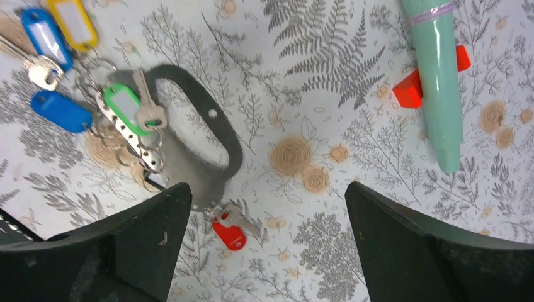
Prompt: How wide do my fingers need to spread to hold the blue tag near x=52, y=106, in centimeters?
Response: roughly 2.3 cm

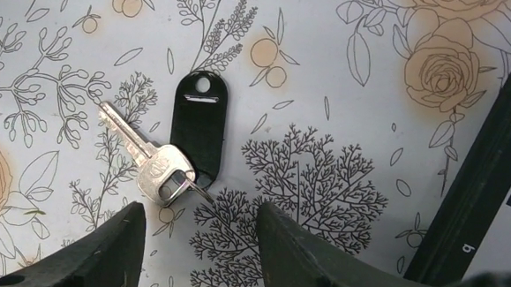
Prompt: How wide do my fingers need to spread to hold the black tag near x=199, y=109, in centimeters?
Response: roughly 2.1 cm

